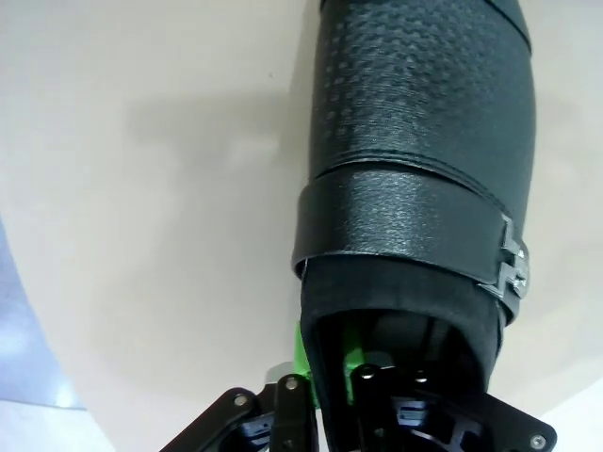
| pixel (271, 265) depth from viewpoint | 18.0cm. |
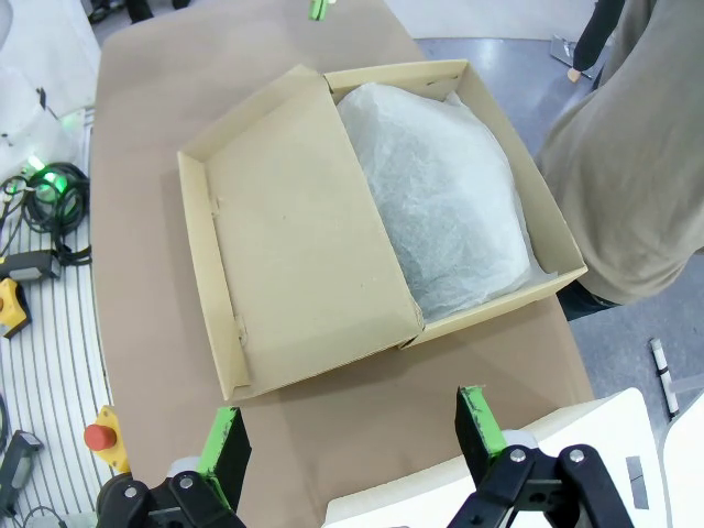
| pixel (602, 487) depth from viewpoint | 7.0cm. |
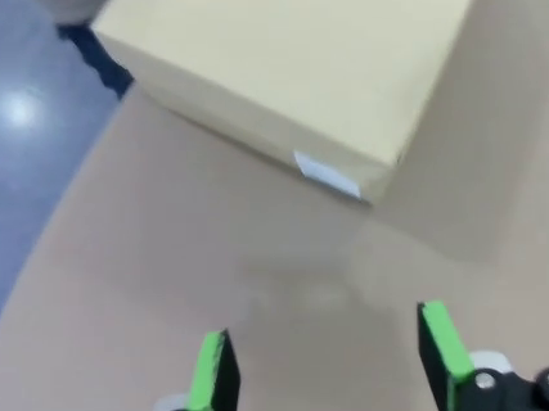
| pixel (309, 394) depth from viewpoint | 35.9cm. |
